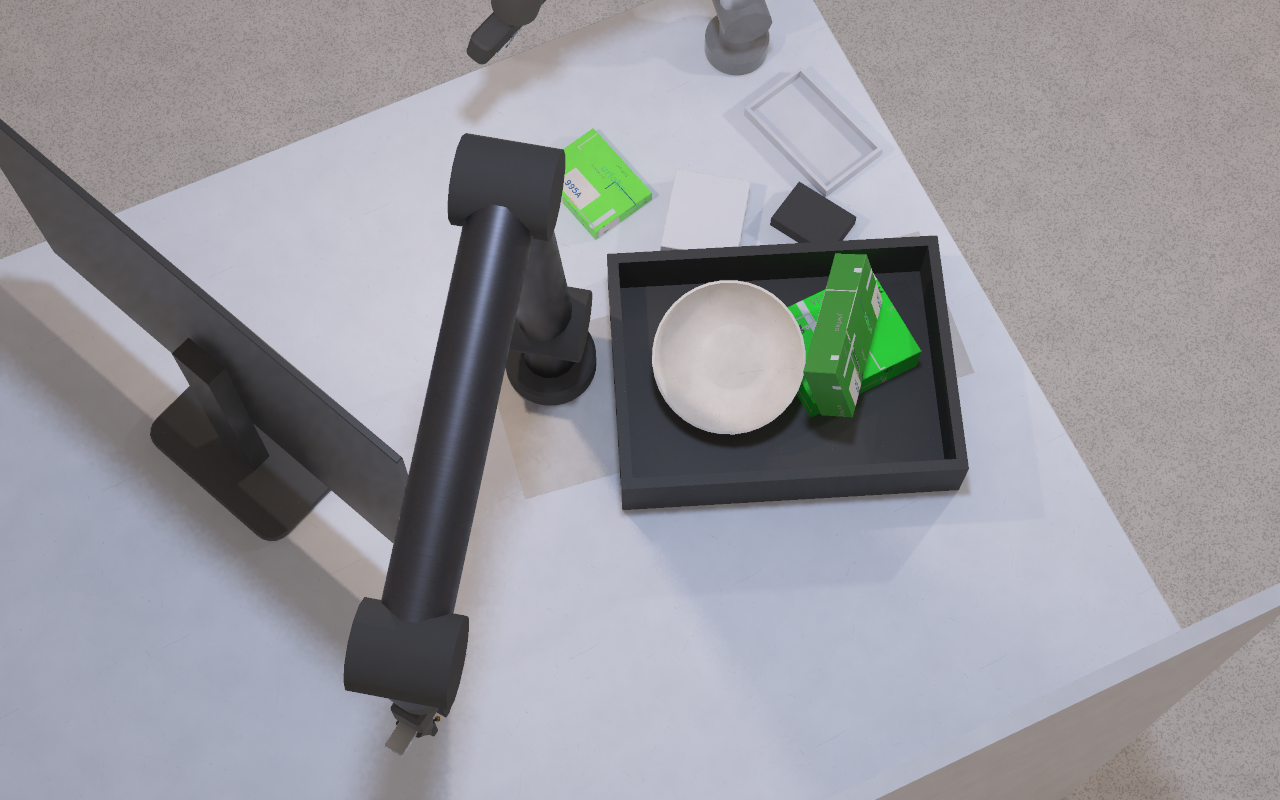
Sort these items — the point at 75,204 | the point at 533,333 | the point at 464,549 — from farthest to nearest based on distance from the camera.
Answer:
the point at 533,333 > the point at 75,204 > the point at 464,549

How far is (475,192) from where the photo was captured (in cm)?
171.3

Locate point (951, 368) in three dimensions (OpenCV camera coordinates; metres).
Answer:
(0.366, -0.037, 2.260)

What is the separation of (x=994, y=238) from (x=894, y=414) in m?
1.09

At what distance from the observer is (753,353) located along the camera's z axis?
2.30m

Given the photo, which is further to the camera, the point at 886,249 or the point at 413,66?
the point at 413,66

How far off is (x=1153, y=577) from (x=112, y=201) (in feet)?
6.12

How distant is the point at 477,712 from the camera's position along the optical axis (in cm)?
218.4

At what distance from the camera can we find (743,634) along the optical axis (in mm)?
2218

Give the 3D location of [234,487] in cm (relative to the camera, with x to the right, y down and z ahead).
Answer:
(-47.9, 10.3, 227.2)

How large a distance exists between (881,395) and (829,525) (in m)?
0.18

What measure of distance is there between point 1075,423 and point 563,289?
1404mm

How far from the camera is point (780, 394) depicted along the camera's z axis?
227.4 cm

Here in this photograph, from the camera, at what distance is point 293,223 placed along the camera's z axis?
241.2cm

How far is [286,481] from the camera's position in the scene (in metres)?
2.27

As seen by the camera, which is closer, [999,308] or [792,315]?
[792,315]

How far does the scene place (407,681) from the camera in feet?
5.41
